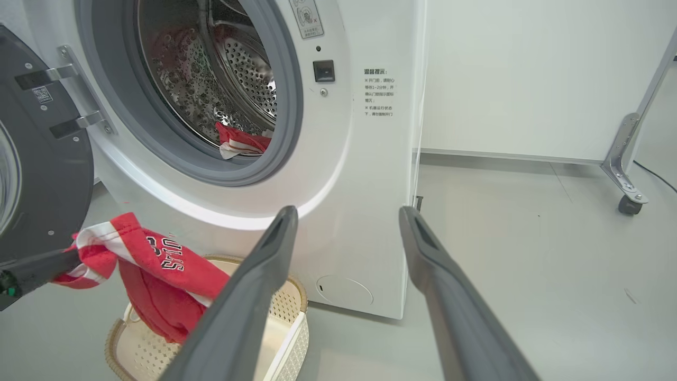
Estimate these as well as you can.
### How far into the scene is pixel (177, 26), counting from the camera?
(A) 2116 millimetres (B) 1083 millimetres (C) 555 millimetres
C

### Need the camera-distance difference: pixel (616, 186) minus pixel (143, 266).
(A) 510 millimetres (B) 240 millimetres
A

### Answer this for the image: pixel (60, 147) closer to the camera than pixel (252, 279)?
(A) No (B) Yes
A

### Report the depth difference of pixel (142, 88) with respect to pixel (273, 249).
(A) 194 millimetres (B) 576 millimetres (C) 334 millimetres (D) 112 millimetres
C

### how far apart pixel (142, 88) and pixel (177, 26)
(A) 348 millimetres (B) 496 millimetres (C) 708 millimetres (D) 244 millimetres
D

